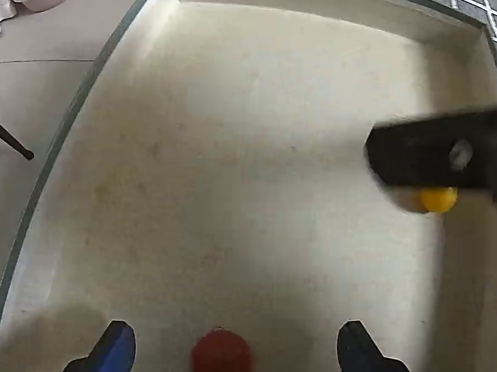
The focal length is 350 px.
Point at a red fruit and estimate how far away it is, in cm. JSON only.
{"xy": [221, 357], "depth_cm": 11.5}
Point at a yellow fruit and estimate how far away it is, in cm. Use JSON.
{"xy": [439, 200], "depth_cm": 13.3}
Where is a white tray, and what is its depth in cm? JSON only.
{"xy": [211, 190], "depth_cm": 15.2}
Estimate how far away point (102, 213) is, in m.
0.152
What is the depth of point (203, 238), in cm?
14.6
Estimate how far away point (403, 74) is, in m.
0.170
